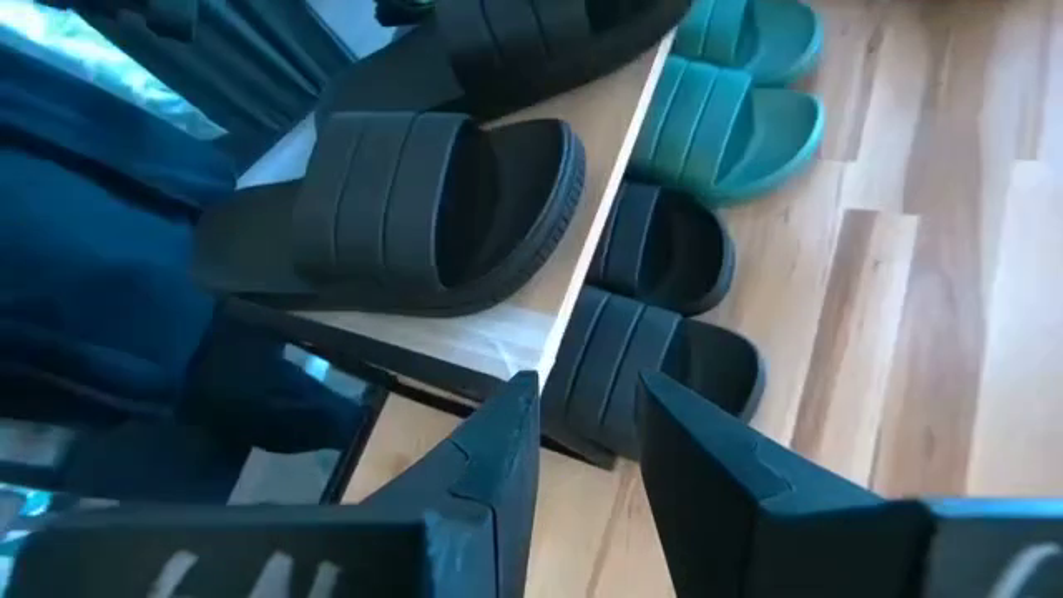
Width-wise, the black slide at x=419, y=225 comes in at 10.2 cm.
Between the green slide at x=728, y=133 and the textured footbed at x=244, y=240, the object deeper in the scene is the green slide.
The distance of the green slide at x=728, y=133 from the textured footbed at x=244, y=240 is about 33.6 cm.
